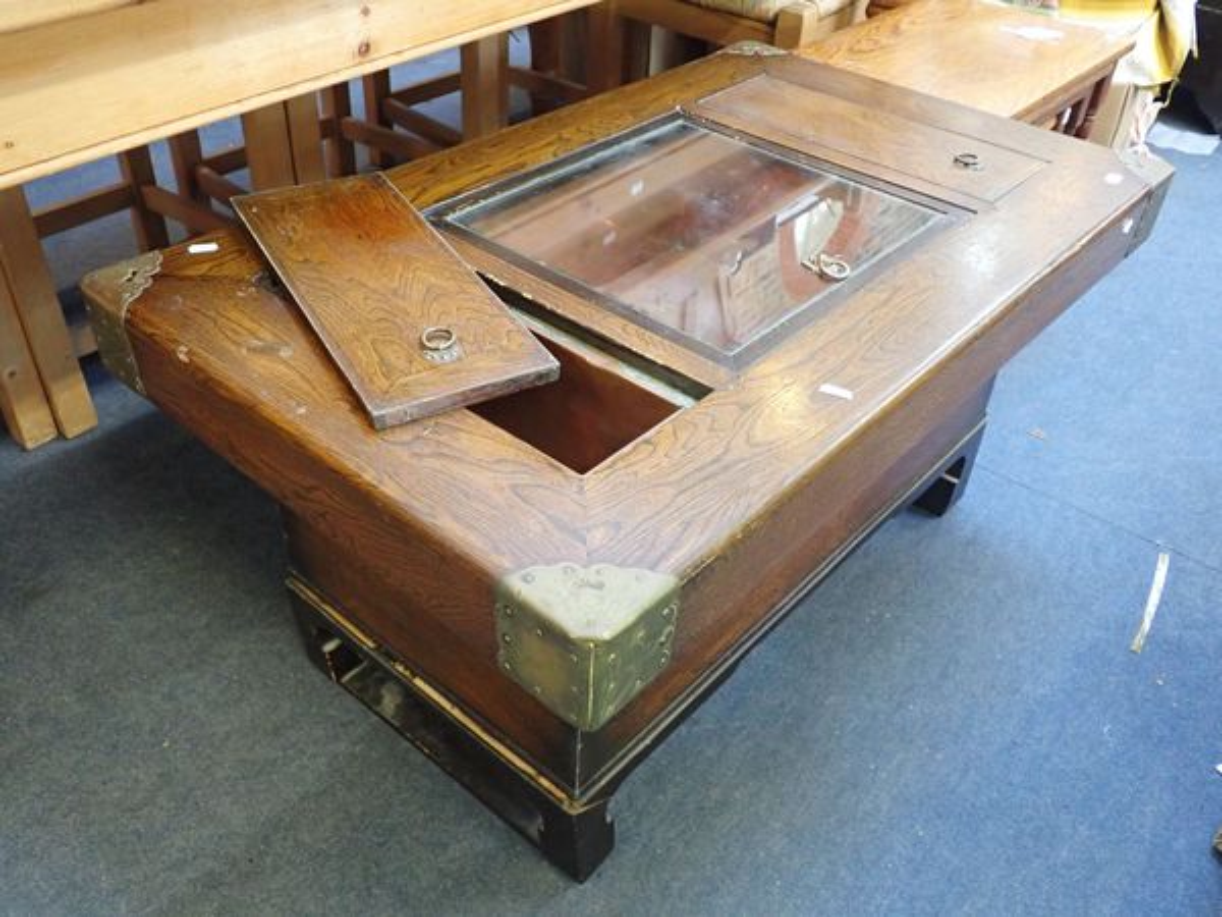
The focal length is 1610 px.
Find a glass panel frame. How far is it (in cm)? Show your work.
Position in the image: (760, 274)
Opposite edges: (426, 212), (956, 221)
Size in the image = sqrt((956 - 426)^2 + (221 - 212)^2) = 530 px
True size: about 59.4 cm
Distance = focal length * true size / size in the image = 1610 * 59.4 / 530 = 180.4 cm
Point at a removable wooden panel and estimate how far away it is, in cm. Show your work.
Position in the image: (864, 137)
Opposite edges: (693, 104), (1031, 174)
Size in the image = sqrt((1031 - 693)^2 + (174 - 104)^2) = 345 px
True size: about 42.7 cm
Distance = focal length * true size / size in the image = 1610 * 42.7 / 345 = 199.3 cm
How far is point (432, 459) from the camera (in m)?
1.435
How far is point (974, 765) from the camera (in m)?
1.830
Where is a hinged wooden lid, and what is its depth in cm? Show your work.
Position in the image: (392, 300)
Opposite edges: (249, 194), (502, 394)
Size in the image = sqrt((502 - 249)^2 + (394 - 194)^2) = 323 px
True size: about 31.5 cm
Distance = focal length * true size / size in the image = 1610 * 31.5 / 323 = 157.0 cm
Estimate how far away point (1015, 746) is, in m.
1.854
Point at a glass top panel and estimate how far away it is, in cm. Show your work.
Position in the image: (697, 231)
Opposite edges: (449, 219), (937, 219)
Size in the image = 937 - 449 = 488 px
True size: about 55.1 cm
Distance = focal length * true size / size in the image = 1610 * 55.1 / 488 = 181.8 cm
